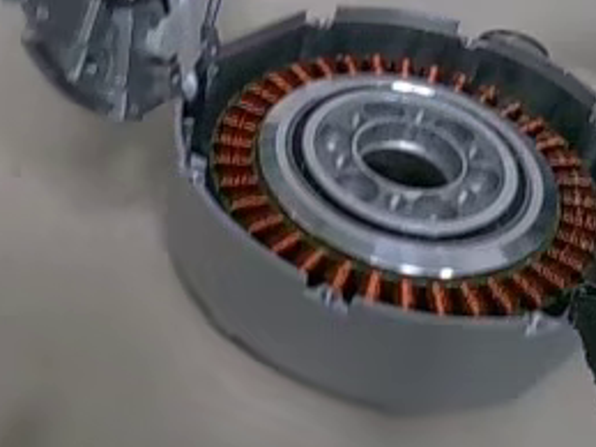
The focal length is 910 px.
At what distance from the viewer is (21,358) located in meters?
0.135

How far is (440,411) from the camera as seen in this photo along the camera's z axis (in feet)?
0.479

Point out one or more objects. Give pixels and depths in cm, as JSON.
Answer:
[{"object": "silver hub", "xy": [410, 155], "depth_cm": 16.2}]

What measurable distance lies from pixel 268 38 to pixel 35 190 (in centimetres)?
5.1

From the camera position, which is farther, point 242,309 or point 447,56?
point 447,56

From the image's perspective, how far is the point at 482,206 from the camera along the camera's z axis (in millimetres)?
153

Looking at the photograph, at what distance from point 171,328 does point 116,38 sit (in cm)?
4.8

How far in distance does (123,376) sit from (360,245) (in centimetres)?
4.2

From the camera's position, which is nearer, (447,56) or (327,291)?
(327,291)

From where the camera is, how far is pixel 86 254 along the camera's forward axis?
15.2 centimetres

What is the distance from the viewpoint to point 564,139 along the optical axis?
6.82 inches

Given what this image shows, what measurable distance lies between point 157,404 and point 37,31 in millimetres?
59

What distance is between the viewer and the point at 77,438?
129 mm

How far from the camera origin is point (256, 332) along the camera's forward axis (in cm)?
14.0

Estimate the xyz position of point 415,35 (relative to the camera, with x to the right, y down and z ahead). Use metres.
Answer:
(0.022, -0.036, 0.177)

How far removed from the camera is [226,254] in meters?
0.135

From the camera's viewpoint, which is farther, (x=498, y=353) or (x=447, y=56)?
(x=447, y=56)

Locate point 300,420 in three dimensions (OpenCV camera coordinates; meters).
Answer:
(0.000, 0.030, 0.140)
